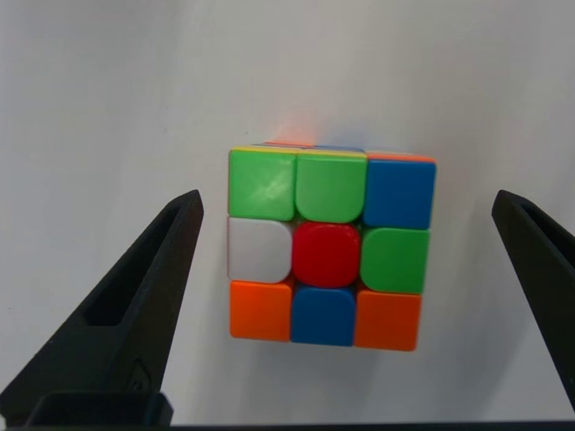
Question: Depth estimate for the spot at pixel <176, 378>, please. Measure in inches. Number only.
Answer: 7.6

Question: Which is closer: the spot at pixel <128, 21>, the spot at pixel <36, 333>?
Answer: spot at pixel <128, 21>

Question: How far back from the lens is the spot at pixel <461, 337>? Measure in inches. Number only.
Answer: 6.4

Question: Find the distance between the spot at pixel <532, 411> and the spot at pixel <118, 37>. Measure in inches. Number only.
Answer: 9.5

